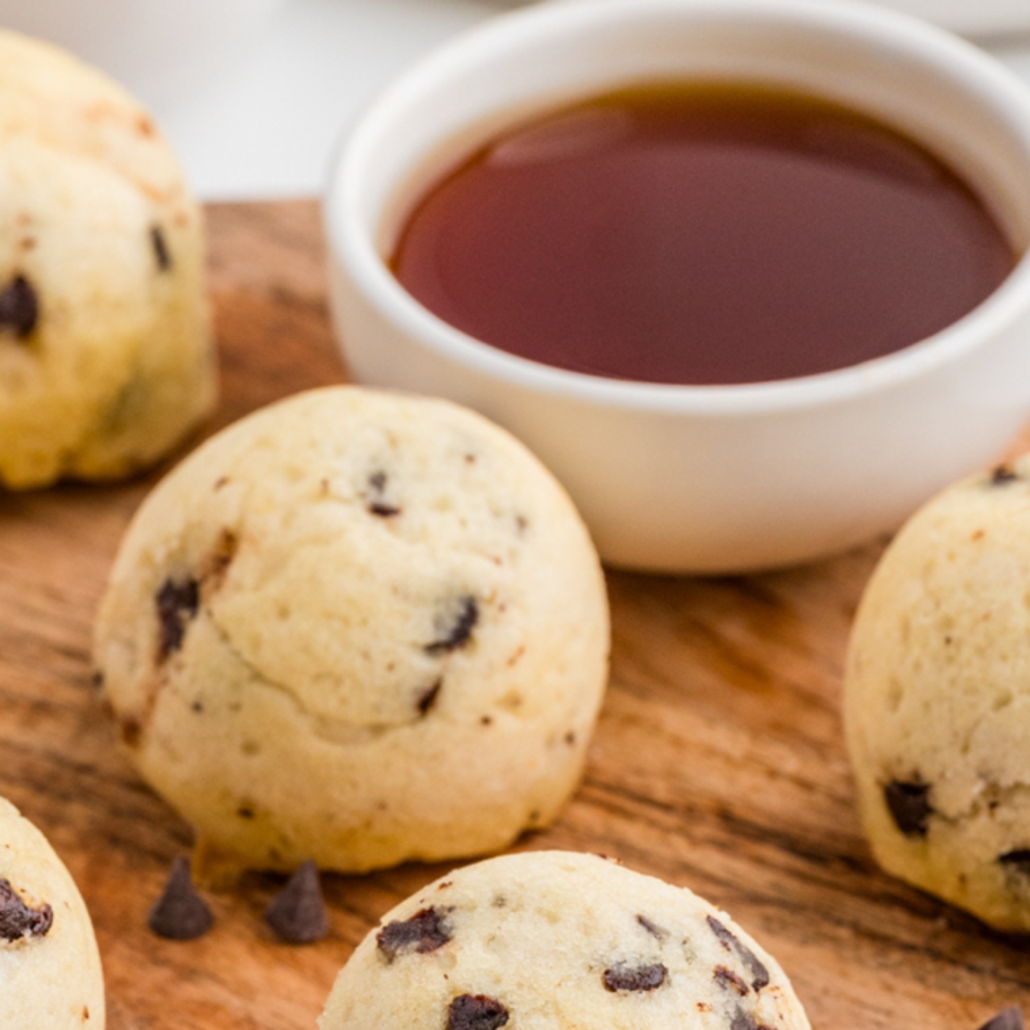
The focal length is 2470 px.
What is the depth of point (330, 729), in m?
0.199
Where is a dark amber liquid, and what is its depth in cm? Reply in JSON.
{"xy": [701, 236], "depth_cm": 23.7}
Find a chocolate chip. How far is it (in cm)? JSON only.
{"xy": [180, 907], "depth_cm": 20.0}
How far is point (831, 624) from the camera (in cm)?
23.1
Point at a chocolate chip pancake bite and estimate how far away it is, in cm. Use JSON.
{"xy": [355, 639], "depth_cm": 19.8}
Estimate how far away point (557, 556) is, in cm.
20.8
